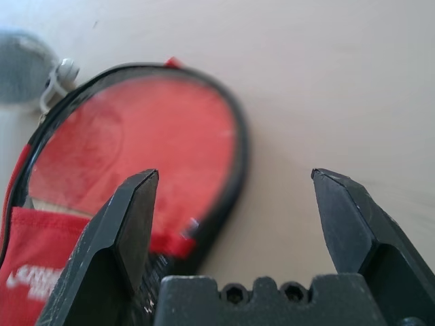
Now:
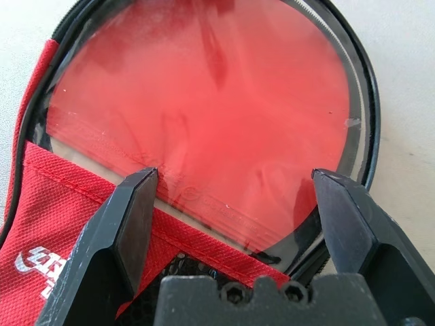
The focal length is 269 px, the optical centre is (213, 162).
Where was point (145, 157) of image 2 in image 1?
hidden
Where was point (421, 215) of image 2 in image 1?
[307, 210]
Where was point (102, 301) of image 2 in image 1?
on the gripper
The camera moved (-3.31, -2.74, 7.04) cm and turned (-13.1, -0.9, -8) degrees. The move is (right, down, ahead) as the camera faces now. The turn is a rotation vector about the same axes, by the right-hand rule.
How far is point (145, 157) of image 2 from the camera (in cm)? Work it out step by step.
In image 1: hidden, so can't triangulate
Estimated depth ~ 13.7 cm
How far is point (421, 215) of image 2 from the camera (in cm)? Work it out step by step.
In image 1: (307, 210)
Lens distortion: small
Without the rotation = (307, 210) rotated by (13.1, 0.9, 8) degrees = (307, 161)
Shift in x = 307 - 421 = -114 px
Pixels from centre = 307 - 213 = 94 px
Depth = (focal length * move right - pixels from centre * move ahead) / shift = (269 * (-3.31) - 94 * 7.04) / (-114) = (-890.39 - 661.76) / (-114) = -1552.15 / (-114) = 13.6 cm
